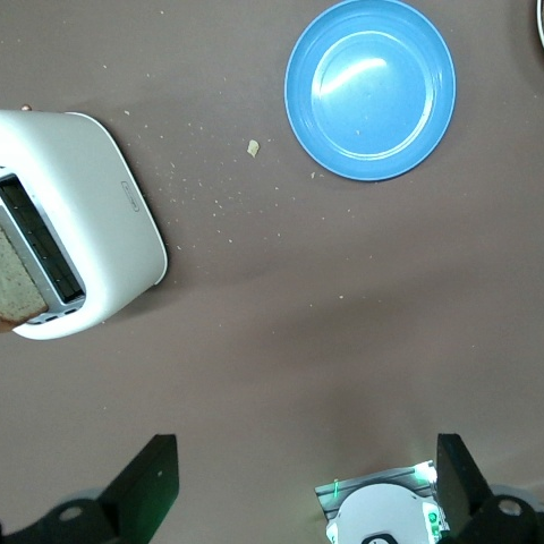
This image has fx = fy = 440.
Is the toaster at (50, 172) right of the gripper or left of it?
left
Before grasping, in my camera's picture, do I need to go up or down to point straight at the toaster at (50, 172)?
up
Guess how far the toaster at (50, 172) is from the lens.
40.6 centimeters
